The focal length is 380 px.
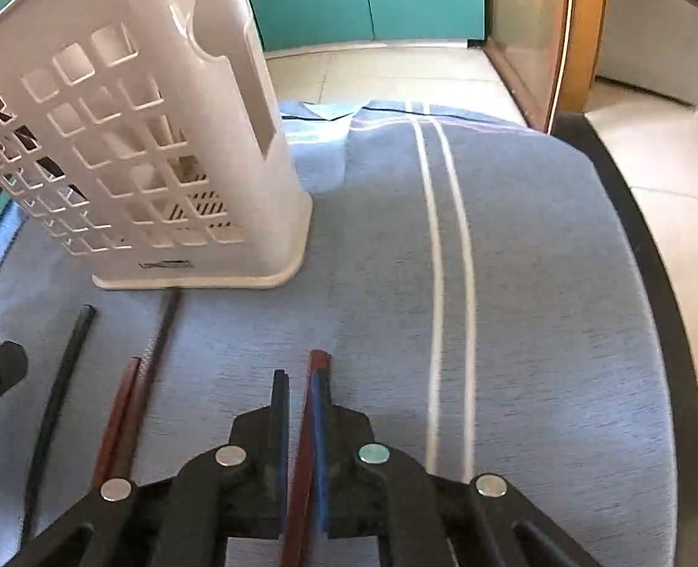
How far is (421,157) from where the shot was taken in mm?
192

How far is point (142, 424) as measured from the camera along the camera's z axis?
0.138 meters

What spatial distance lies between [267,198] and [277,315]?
5.1 centimetres

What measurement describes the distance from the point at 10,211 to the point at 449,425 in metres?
0.316

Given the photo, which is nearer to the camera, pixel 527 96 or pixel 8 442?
pixel 8 442

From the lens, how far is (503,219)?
0.530ft

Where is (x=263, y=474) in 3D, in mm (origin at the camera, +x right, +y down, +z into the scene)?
(-18, 42, 75)

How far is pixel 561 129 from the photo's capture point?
0.886 meters

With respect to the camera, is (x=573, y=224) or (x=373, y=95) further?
(x=373, y=95)

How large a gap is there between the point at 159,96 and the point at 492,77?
129.9 cm

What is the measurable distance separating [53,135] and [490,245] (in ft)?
0.587

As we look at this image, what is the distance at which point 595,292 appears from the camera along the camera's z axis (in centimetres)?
13.3

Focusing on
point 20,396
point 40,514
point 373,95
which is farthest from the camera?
point 373,95

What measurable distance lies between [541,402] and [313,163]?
0.171m

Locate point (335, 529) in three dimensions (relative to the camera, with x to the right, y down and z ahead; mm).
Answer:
(-1, 50, 65)

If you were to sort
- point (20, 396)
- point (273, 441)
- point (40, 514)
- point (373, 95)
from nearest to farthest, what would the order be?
1. point (273, 441)
2. point (40, 514)
3. point (20, 396)
4. point (373, 95)

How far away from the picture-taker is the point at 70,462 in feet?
0.424

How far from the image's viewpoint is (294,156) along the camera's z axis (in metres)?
0.220

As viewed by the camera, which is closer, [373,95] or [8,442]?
[8,442]

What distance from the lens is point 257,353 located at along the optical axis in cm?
15.2

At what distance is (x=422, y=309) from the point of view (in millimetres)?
149

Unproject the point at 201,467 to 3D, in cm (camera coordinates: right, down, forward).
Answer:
(-3.1, 4.0, 7.1)

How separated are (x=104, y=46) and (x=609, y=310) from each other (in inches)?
7.71
